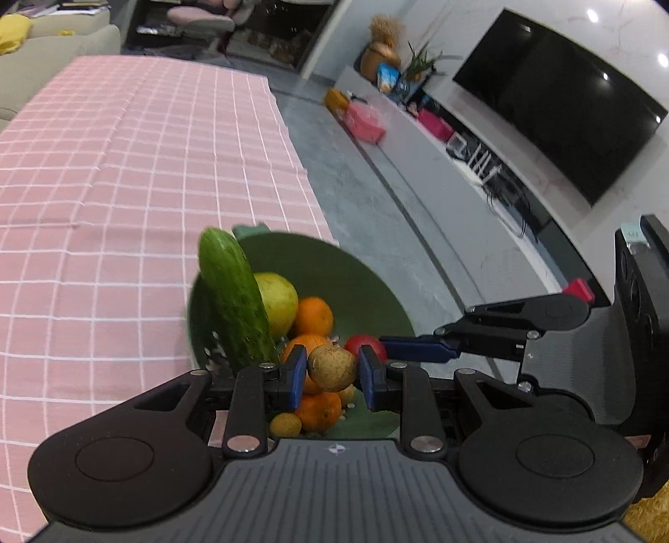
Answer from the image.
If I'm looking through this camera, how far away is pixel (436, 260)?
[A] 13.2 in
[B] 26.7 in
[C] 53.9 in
C
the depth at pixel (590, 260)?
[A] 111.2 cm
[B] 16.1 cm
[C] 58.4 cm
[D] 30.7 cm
A
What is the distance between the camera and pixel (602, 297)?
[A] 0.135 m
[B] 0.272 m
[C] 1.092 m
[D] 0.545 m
C
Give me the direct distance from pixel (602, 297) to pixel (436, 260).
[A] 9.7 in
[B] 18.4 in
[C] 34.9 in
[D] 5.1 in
C
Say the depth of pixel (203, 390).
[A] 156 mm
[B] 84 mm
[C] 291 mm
B
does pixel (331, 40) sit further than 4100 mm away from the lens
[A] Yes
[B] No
B
